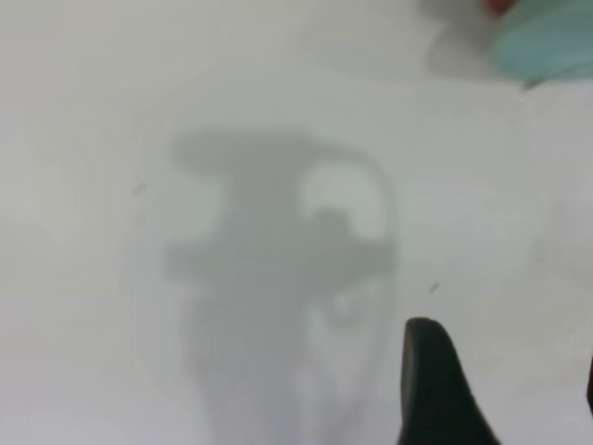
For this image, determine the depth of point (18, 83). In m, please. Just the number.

0.398

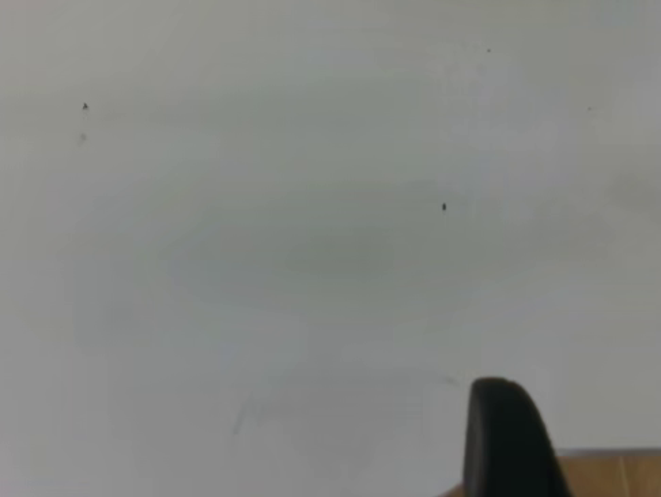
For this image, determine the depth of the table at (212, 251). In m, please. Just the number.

0.451

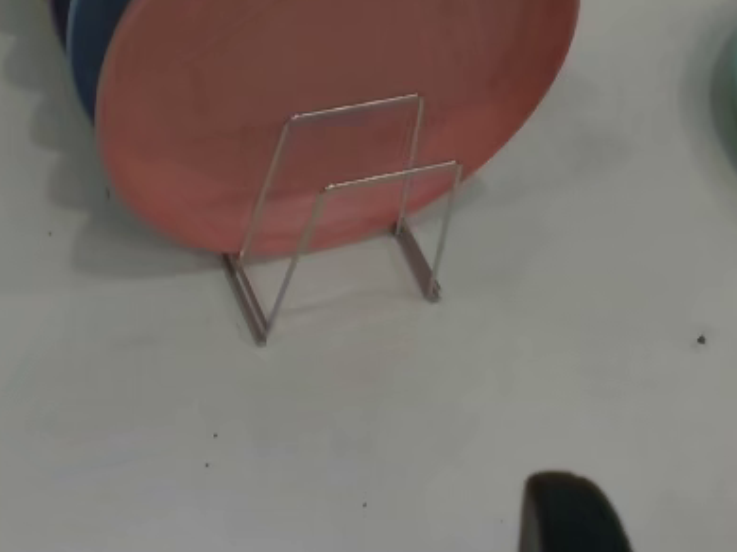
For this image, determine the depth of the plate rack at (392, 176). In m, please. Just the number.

0.515

